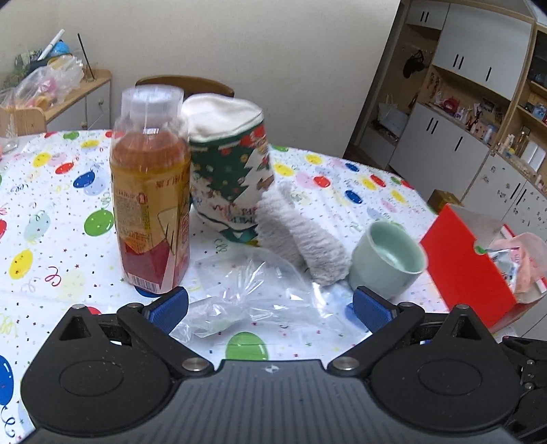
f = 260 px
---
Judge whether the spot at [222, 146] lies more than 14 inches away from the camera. No.
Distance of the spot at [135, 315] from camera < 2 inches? No.
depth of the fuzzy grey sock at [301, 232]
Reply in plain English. Maybe 9.8 inches.
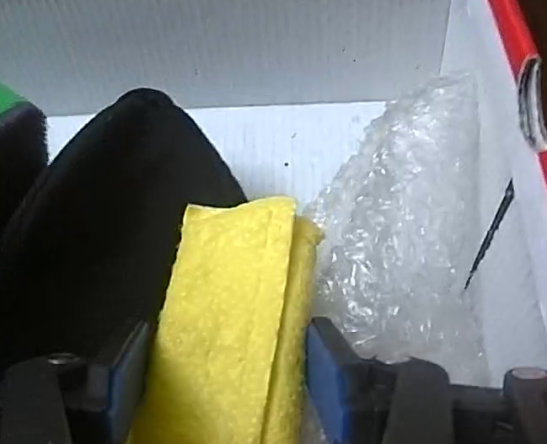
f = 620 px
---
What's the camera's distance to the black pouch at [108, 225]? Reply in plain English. I'd say 7.3 inches.
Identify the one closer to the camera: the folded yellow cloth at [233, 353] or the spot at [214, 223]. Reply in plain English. It's the folded yellow cloth at [233, 353].
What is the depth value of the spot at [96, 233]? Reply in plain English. Around 7.2 inches.
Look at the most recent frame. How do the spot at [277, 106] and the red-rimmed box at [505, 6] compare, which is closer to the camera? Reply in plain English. The red-rimmed box at [505, 6] is nearer the lens.
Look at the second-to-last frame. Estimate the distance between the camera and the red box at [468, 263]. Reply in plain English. 11.6 inches from the camera.
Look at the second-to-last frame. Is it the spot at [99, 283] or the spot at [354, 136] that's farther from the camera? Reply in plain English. The spot at [354, 136] is further away.
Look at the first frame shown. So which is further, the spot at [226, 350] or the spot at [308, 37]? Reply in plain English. The spot at [308, 37], it's more distant.
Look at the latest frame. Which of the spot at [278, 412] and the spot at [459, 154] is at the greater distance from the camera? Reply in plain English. The more distant is the spot at [459, 154].
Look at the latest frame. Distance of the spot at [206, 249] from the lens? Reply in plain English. It's about 6.2 inches away.
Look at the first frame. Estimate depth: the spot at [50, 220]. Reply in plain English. Approximately 10.1 inches.
